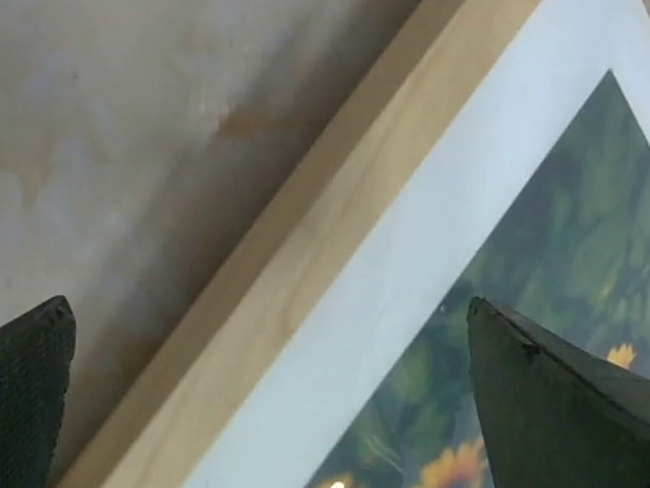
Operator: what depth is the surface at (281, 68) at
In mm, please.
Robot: I'd say 186 mm.
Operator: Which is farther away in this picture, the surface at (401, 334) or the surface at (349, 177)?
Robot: The farther one is the surface at (401, 334).
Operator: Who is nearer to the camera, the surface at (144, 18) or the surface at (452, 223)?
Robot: The surface at (144, 18) is closer.
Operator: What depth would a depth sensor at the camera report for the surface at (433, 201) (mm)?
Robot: Around 202 mm.
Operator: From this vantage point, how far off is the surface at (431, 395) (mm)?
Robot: I'd say 233 mm.
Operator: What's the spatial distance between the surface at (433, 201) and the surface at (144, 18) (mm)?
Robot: Roughly 95 mm in a straight line.
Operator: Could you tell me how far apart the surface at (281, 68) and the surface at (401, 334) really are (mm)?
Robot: Somewhere around 88 mm.
